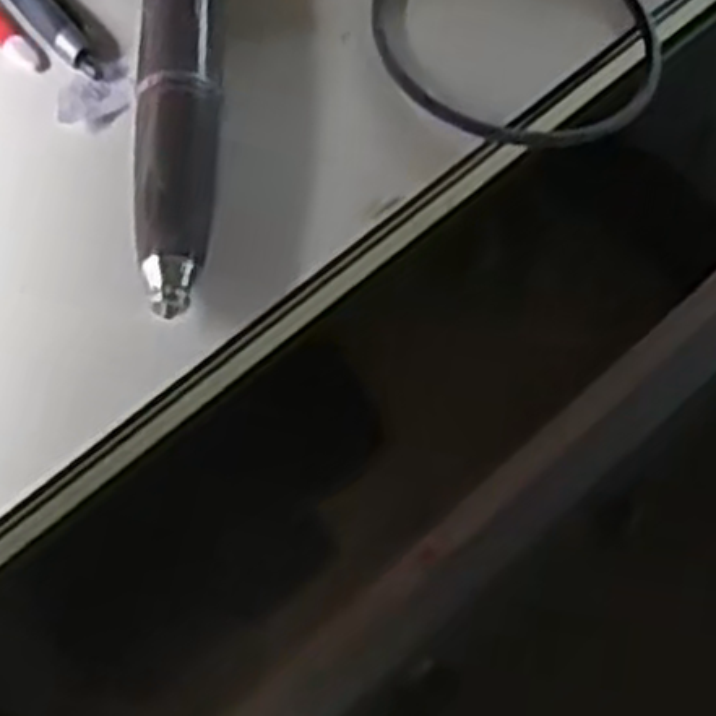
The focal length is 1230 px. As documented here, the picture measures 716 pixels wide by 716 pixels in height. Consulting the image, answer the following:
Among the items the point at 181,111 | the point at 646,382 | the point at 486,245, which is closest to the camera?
the point at 181,111

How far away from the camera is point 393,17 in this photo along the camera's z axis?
42.2 centimetres

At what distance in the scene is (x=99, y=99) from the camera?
0.40 metres

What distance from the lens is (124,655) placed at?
0.48 metres

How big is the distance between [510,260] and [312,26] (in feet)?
0.63

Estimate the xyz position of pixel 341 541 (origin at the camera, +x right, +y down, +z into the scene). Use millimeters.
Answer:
(-7, 77, 524)

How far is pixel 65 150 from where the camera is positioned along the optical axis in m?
0.40

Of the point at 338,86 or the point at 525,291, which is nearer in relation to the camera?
the point at 338,86

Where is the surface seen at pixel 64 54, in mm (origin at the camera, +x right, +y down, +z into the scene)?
(-99, -102, 406)

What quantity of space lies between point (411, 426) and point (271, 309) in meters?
0.18

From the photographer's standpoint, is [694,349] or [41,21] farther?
[694,349]

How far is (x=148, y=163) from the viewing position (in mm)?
374

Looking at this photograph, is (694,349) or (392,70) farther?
(694,349)

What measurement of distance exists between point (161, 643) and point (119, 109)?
0.698ft

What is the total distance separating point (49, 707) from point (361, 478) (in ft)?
0.51

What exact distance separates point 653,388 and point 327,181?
0.16 metres

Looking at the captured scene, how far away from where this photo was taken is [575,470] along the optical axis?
1.490 feet

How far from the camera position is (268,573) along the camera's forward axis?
51.4 centimetres

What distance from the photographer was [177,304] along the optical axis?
14.01 inches

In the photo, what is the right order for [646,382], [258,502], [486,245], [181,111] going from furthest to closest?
[486,245]
[258,502]
[646,382]
[181,111]

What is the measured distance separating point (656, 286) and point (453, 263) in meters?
0.10

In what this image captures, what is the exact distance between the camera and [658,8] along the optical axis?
0.42 m

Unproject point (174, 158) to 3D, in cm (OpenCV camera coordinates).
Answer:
(-5.6, -6.1, 37.3)
